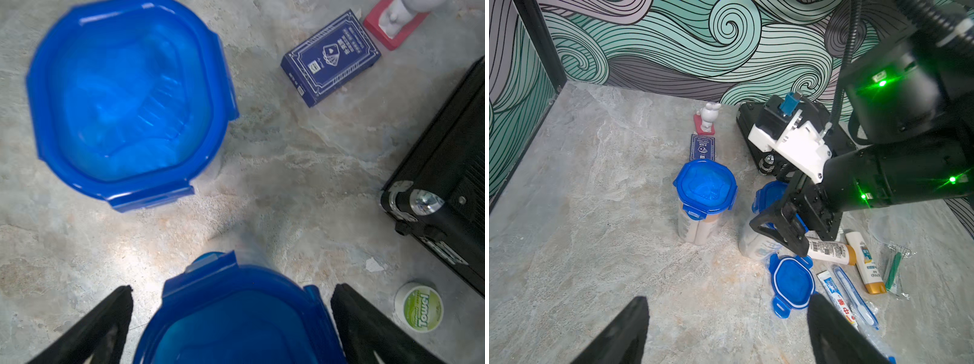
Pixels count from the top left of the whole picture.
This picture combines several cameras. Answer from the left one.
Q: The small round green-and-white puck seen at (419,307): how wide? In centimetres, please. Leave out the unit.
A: 5.2
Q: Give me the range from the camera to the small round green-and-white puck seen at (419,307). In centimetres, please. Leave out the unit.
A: 21.9
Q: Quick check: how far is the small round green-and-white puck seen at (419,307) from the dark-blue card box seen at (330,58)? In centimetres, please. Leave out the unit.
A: 26.8
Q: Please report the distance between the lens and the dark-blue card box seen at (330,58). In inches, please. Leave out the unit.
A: 8.7
